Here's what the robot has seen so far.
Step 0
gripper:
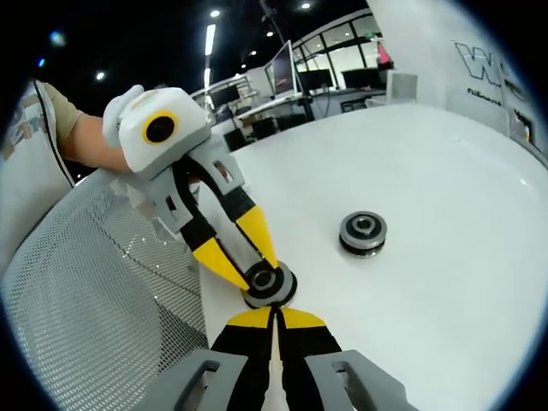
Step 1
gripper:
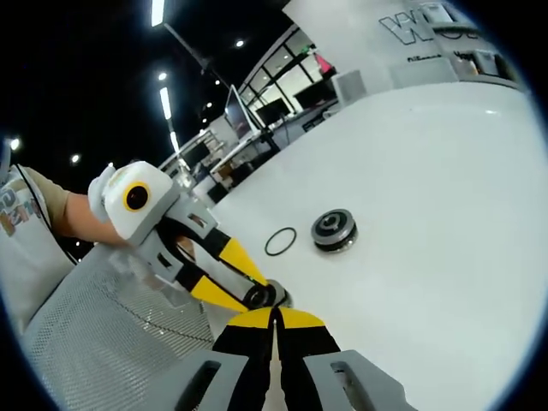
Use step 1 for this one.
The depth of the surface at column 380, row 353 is 3 in.
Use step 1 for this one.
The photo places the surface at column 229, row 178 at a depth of 141 in.
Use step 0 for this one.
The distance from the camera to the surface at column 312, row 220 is 8 in.
